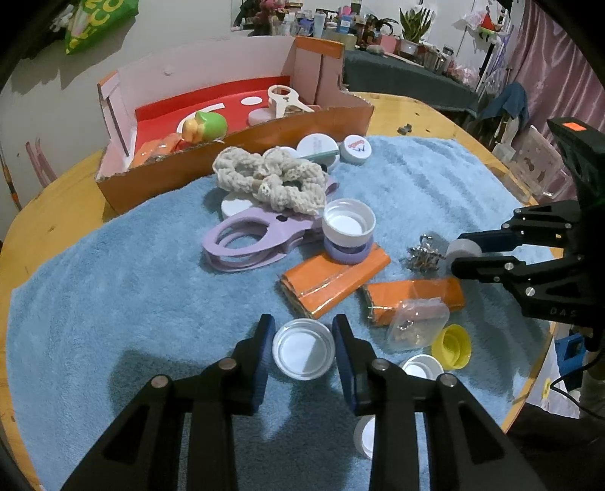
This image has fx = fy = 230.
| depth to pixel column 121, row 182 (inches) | 5 |
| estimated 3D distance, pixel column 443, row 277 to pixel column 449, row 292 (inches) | 1 |
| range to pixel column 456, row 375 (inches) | 5 |
